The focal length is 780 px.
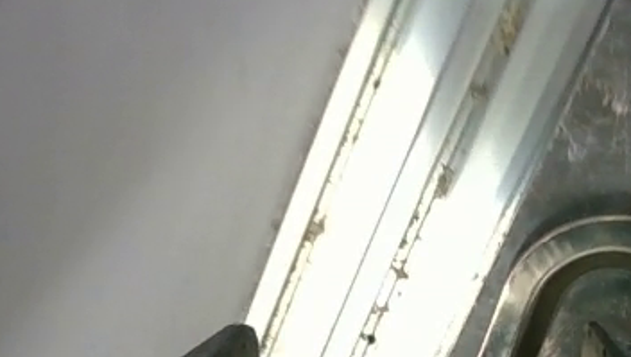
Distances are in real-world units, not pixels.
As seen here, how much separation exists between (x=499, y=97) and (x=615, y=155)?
0.139ft

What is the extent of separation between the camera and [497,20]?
0.250 m

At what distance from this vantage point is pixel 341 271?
30.2 centimetres

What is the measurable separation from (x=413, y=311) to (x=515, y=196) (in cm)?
5.9

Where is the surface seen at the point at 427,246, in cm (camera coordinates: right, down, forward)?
(4.0, 2.4, 27.3)

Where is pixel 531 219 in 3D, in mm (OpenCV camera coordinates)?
(70, 13, 245)

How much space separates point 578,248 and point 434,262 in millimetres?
53

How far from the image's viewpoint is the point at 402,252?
0.921 feet

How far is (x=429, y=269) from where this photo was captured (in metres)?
0.271

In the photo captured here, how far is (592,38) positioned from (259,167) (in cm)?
14.1

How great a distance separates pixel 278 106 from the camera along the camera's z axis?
30.8cm

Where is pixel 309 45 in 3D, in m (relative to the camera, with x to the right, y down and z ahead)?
(-0.001, -0.049, 0.299)

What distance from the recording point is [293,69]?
0.303m

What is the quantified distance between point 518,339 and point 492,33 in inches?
4.03

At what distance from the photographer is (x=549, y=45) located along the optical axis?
0.239 metres

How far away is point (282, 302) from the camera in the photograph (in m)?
0.324

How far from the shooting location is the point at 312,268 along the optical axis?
31.3 centimetres
